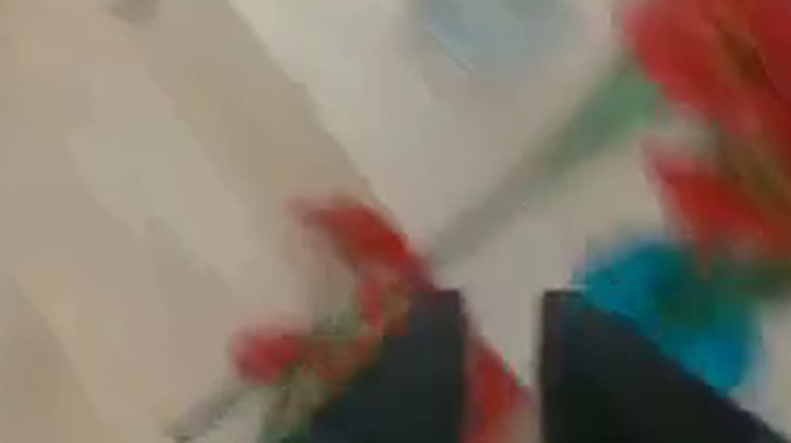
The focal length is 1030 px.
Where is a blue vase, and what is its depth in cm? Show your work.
Pixel: (643, 283)
Endpoints: (606, 253), (759, 360)
Size in the image = sqrt((759 - 606)**2 + (360 - 253)**2) = 187 px
True size ~ 5.0 cm
Depth = focal length * true size / size in the image = 1030 * 5.0 / 187 = 27.5 cm
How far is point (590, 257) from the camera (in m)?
0.41
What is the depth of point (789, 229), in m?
0.13
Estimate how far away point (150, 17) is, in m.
0.47
